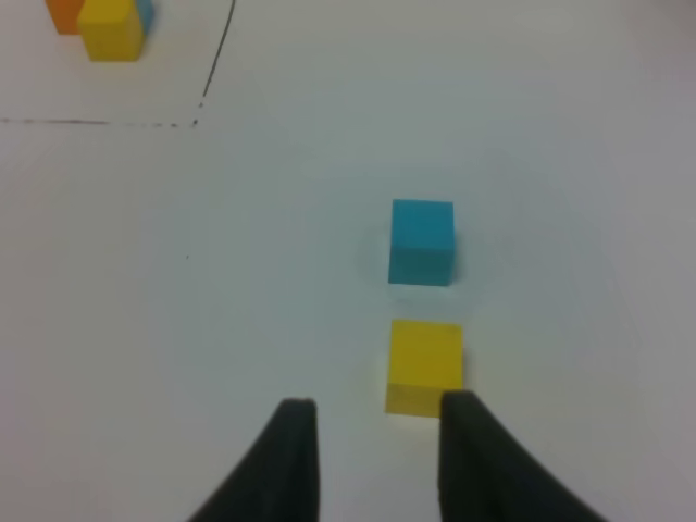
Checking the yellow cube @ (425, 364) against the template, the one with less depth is the yellow cube.
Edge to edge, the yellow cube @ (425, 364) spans 3.9 cm.
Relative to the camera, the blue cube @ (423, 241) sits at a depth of 40.3 cm.
